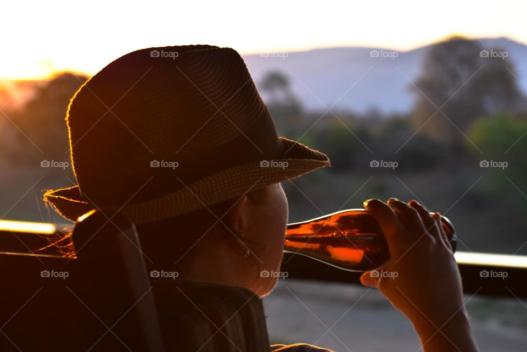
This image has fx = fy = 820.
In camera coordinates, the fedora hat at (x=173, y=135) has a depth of twenty-seven inches.
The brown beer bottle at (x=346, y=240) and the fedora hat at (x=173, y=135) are fourteen inches apart.
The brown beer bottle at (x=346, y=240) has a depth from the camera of thirty-eight inches.
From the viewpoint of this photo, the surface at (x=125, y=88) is twenty-eight inches away.
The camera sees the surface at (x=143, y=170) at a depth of twenty-seven inches.
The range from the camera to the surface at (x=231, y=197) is twenty-eight inches.
